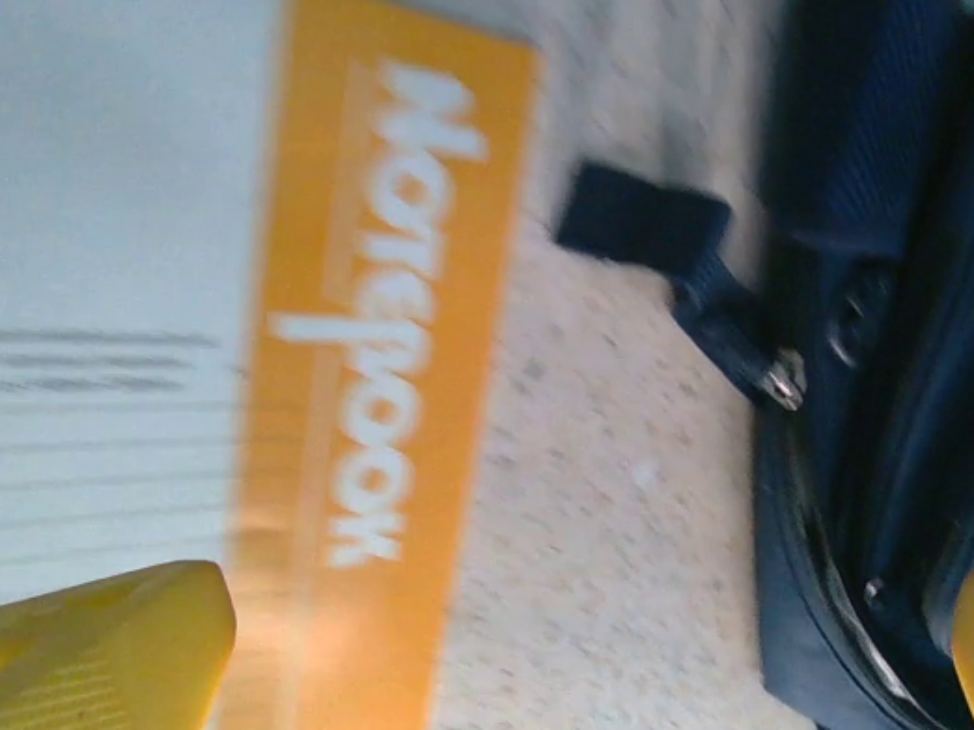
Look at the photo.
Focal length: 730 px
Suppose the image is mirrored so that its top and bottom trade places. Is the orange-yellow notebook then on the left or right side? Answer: left
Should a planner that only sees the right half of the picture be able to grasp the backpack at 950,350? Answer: yes
